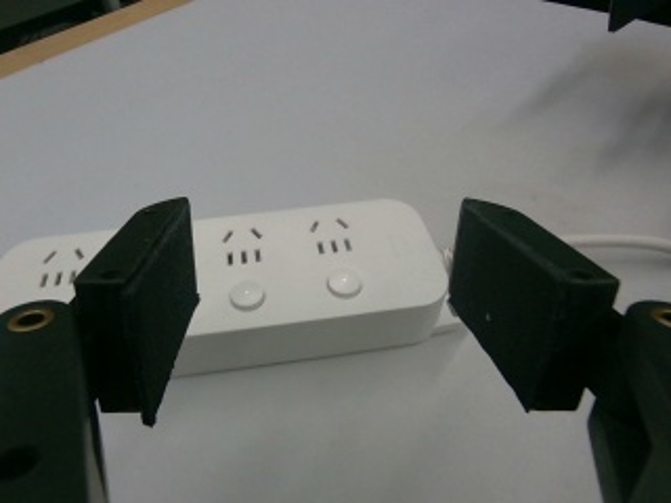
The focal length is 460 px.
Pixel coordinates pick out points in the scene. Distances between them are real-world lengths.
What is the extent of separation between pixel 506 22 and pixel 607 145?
21.3cm

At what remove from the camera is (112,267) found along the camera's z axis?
0.08m

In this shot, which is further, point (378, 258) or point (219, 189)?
point (219, 189)

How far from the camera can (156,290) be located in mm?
82

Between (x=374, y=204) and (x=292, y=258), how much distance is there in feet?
0.18

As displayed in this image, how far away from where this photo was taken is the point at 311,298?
19.4 centimetres

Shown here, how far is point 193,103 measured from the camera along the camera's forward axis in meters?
0.36

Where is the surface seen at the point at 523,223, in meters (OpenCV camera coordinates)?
(0.039, -0.006, 0.100)

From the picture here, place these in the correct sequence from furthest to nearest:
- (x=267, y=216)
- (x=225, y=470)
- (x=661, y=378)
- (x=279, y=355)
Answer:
(x=267, y=216)
(x=279, y=355)
(x=225, y=470)
(x=661, y=378)

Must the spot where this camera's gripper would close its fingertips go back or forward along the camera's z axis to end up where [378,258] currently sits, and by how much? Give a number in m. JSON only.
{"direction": "forward", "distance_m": 0.098}

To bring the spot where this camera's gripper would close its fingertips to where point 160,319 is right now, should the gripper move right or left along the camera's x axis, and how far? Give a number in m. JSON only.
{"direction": "left", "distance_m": 0.033}

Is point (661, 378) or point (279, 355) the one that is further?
point (279, 355)

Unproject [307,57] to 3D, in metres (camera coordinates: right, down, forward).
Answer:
(-0.027, -0.177, 0.414)

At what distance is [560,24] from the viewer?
0.47m

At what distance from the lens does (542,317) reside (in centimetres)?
8.3

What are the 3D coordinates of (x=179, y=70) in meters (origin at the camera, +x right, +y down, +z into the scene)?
(-0.140, -0.162, 0.395)

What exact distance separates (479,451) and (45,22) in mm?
2076

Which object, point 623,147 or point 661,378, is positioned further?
point 623,147

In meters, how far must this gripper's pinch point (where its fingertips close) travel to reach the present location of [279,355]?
0.10

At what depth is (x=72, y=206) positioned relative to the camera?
0.893 feet

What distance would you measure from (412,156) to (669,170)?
0.16 meters

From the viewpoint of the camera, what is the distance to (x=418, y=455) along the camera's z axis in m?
0.18

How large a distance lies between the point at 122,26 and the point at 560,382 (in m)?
0.55

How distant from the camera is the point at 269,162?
307 millimetres

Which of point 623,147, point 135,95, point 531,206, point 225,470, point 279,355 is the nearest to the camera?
point 225,470

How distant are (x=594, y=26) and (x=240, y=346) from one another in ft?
1.55

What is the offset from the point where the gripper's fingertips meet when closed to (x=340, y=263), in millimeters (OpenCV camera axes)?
(2, 3, 96)
